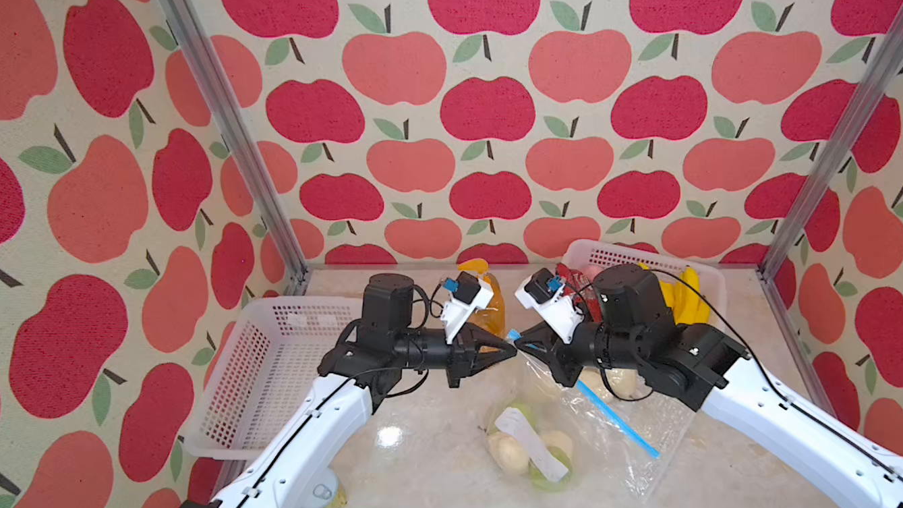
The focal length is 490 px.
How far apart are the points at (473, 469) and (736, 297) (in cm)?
73.9
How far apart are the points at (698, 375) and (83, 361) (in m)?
0.748
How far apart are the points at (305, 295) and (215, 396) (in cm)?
35.7
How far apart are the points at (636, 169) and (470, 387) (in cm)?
67.0
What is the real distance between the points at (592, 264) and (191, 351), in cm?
82.6
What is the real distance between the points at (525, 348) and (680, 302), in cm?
50.1
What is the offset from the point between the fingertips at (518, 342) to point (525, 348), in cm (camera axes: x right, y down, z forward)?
1.0, 0.8, -1.4
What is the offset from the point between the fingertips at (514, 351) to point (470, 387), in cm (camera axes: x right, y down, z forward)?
-6.1, 4.5, -5.3
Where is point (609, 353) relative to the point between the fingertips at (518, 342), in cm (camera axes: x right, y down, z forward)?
10.6, 0.7, -11.9
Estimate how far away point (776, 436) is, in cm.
46.8
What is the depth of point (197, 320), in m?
0.876
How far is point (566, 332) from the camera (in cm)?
61.3
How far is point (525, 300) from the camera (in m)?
0.610
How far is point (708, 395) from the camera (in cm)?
49.7
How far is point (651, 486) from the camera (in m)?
0.848
